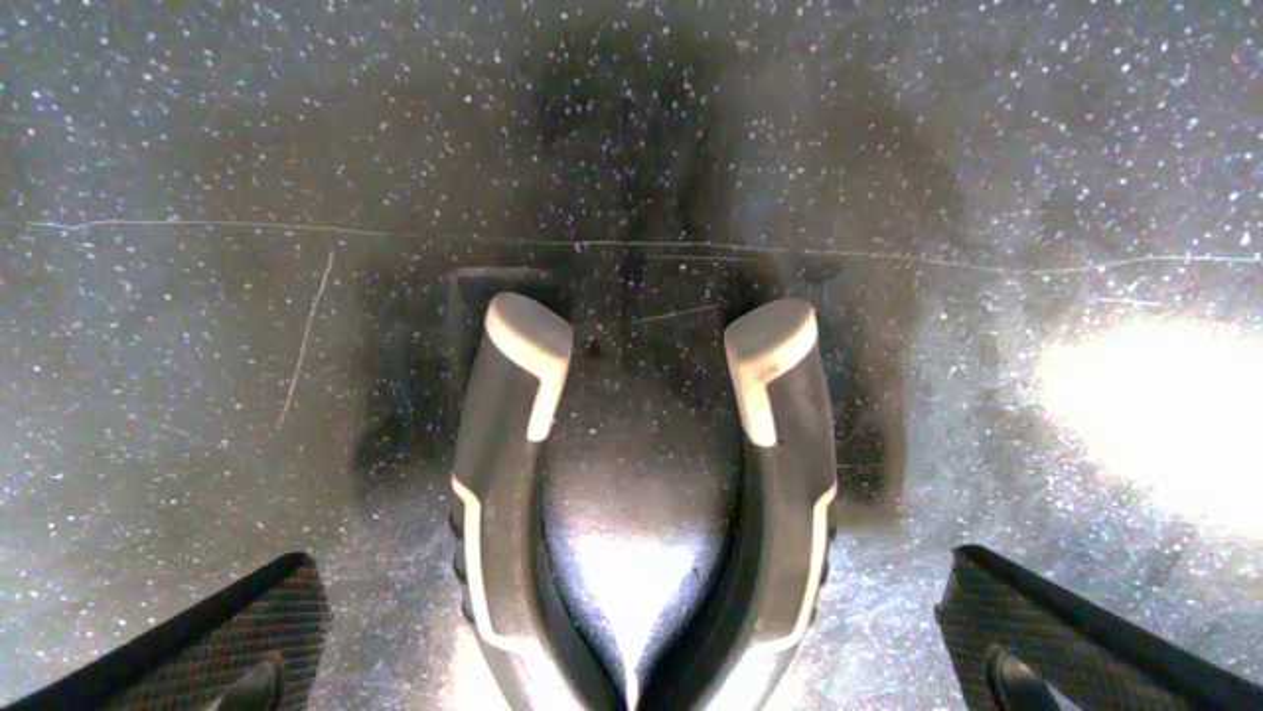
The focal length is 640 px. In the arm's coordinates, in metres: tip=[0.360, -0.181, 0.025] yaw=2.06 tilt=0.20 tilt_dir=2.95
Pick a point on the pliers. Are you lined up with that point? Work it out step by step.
Pliers: at (721, 668)
Where the gripper would land: (614, 541)
Gap right in the image ≈ 0.016 m
Gap up in the image ≈ -0.017 m
Image right, in the arm's axes = (cos(yaw), sin(yaw)) = (cos(2.06), sin(2.06)) = (-0.470, 0.883)
Image up, in the arm's axes = (-sin(yaw), cos(yaw)) = (-0.883, -0.470)
Move = gap right · image right + gap up · image up = 0.016 · (-0.470, 0.883) + (-0.017) · (-0.883, -0.470) = (0.007, 0.022) m
New position = tip + move = (0.360, -0.181) + (0.007, 0.022) = (0.367, -0.159) m
Length of the move = √(0.007² + 0.022²) = 0.023 m
Lined up (within 0.02 m)? 0.023 ≥ 0.02, so no
